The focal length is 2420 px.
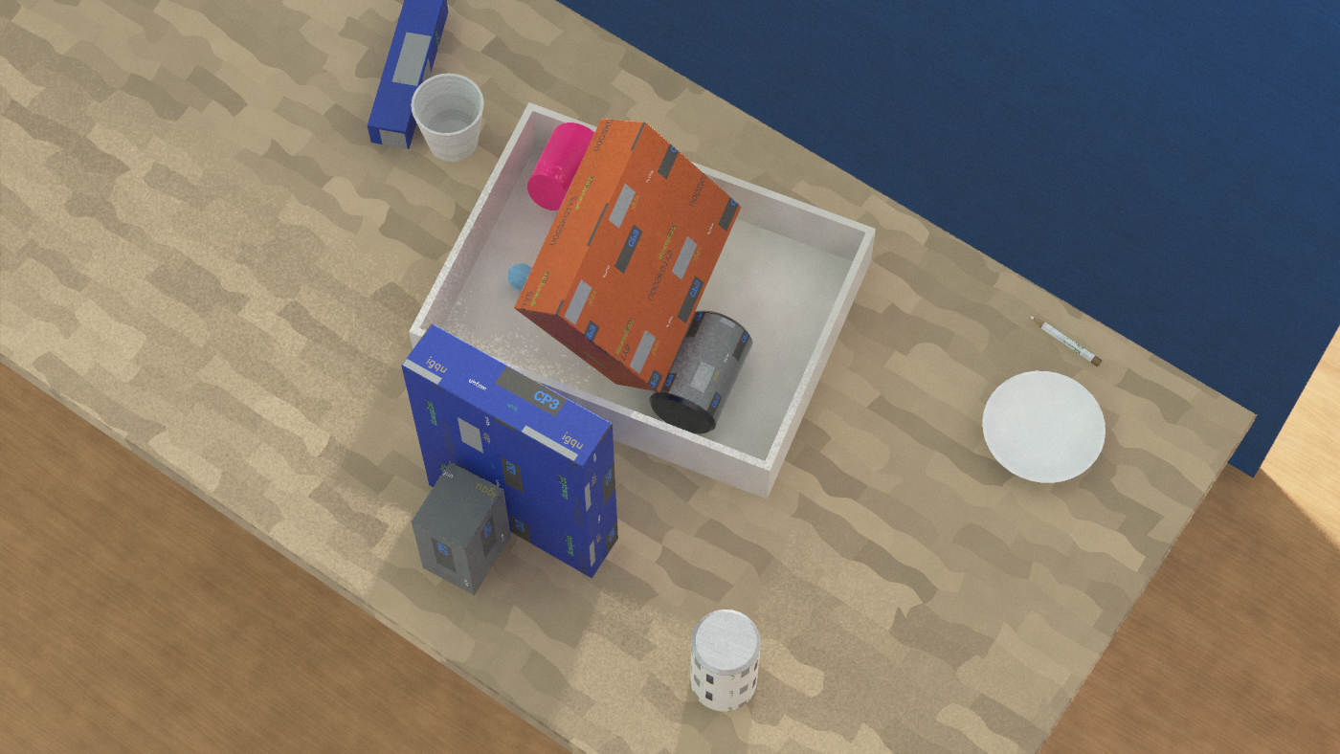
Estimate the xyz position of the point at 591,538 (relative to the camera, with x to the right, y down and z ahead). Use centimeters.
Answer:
(-7.6, 15.8, 236.3)

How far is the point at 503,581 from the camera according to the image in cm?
245.1

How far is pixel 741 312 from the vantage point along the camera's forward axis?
2.578 m

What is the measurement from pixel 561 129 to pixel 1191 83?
0.731 meters

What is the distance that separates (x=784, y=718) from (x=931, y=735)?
14.6 cm

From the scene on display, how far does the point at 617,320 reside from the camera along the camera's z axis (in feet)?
7.911

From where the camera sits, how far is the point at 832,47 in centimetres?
316.4

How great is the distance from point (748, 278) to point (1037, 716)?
561 millimetres

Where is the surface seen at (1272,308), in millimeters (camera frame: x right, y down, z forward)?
(752, -85, 3017)

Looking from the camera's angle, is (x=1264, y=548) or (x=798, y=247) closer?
(x=798, y=247)

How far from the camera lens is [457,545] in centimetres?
233.0

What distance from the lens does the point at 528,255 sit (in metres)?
2.608

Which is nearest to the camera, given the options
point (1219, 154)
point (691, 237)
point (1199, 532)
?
point (691, 237)

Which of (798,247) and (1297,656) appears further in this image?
(1297,656)

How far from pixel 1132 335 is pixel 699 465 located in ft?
3.305

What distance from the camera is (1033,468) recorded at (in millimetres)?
2497

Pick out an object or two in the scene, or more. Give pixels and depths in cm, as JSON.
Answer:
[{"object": "can", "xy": [725, 659], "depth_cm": 228.7}]

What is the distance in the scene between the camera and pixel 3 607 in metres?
3.308
